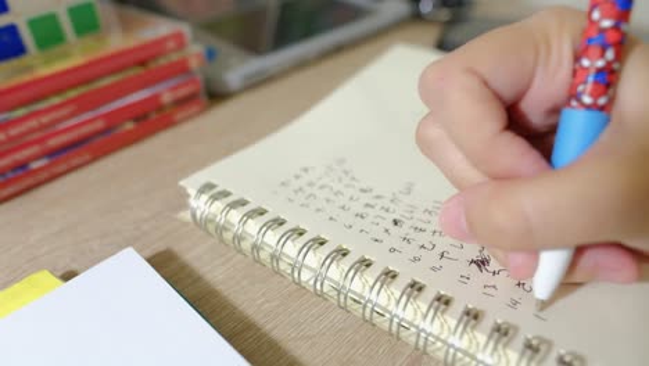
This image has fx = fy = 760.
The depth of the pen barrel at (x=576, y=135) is 19 cm.
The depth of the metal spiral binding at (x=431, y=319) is 21 cm.
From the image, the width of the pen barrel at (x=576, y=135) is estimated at 1 cm.
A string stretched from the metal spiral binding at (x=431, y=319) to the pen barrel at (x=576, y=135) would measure 6 cm.
